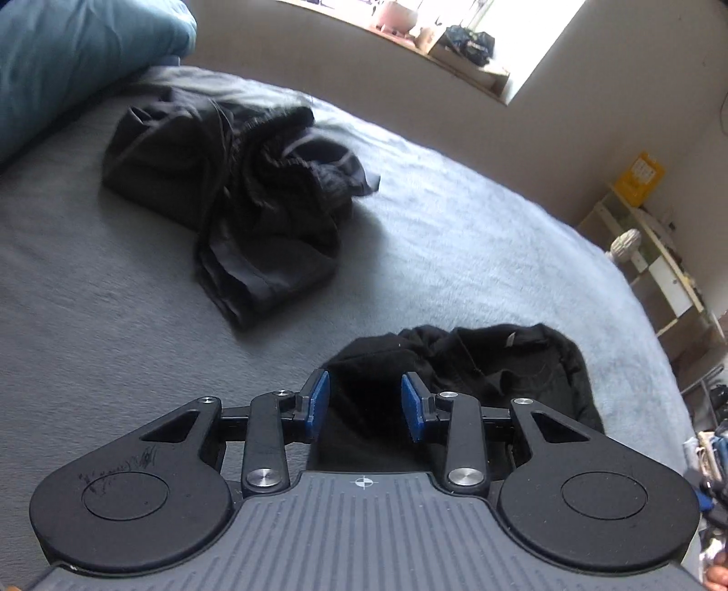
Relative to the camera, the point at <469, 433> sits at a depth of 7.9 cm.
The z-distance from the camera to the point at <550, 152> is 125.7 cm.
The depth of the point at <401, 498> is 5.8 cm.
